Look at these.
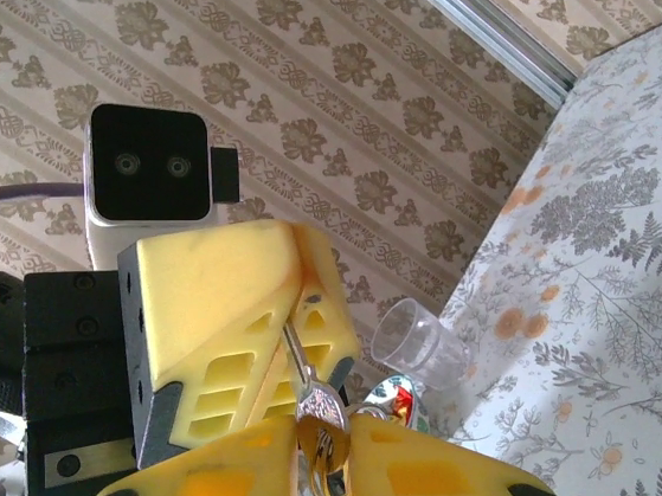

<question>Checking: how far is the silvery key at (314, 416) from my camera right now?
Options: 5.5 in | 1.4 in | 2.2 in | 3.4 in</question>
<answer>3.4 in</answer>
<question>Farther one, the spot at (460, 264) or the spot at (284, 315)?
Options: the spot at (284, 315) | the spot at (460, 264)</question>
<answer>the spot at (460, 264)</answer>
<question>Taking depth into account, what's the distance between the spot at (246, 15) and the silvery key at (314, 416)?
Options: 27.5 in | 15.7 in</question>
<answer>27.5 in</answer>
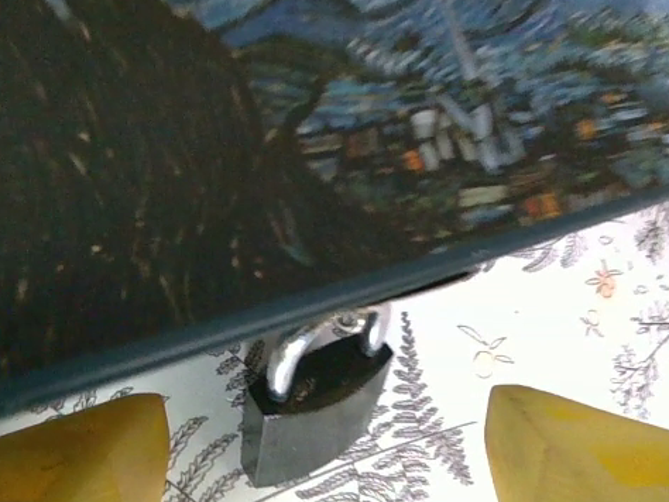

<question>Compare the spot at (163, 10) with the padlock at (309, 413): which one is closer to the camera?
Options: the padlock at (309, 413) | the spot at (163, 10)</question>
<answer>the spot at (163, 10)</answer>
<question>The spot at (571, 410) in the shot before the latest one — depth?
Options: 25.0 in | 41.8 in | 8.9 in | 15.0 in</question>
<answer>15.0 in</answer>
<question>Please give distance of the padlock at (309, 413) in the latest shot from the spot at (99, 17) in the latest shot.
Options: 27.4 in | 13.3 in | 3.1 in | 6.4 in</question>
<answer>3.1 in</answer>
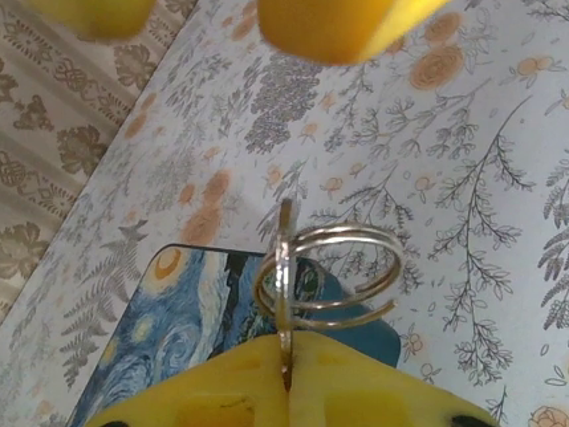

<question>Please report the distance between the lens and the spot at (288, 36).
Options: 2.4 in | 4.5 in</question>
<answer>2.4 in</answer>
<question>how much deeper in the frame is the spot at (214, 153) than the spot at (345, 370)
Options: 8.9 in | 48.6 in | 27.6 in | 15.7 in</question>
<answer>15.7 in</answer>
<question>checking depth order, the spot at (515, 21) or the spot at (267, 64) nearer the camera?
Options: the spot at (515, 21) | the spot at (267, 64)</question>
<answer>the spot at (515, 21)</answer>
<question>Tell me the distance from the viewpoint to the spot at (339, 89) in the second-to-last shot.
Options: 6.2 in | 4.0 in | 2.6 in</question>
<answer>2.6 in</answer>
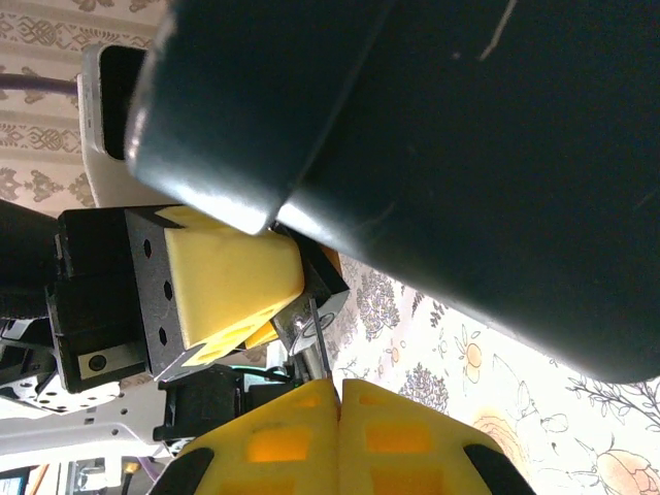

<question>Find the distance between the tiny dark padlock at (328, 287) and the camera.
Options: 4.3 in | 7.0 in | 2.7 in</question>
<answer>4.3 in</answer>
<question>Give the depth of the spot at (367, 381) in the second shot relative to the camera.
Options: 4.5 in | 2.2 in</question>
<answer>4.5 in</answer>
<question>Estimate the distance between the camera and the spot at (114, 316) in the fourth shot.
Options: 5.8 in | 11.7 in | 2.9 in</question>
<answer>5.8 in</answer>
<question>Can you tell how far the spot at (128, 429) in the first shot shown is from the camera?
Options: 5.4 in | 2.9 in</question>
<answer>5.4 in</answer>
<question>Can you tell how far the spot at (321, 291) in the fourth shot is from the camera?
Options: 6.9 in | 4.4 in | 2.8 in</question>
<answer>4.4 in</answer>
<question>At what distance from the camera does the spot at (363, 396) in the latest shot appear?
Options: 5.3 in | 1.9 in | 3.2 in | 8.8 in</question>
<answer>3.2 in</answer>
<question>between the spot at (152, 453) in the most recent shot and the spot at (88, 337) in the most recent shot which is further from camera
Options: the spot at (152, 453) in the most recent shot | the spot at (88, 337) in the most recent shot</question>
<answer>the spot at (152, 453) in the most recent shot</answer>
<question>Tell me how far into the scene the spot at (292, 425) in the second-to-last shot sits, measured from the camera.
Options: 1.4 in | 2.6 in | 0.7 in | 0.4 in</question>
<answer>2.6 in</answer>
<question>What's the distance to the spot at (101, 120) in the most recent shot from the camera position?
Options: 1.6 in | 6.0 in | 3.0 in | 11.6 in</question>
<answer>6.0 in</answer>
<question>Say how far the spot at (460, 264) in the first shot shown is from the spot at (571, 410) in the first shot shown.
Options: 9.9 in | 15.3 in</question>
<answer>15.3 in</answer>
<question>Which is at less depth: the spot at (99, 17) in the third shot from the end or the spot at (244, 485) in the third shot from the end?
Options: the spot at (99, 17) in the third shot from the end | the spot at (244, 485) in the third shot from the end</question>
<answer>the spot at (99, 17) in the third shot from the end</answer>
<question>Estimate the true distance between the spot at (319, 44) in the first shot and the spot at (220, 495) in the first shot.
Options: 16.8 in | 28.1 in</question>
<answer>28.1 in</answer>
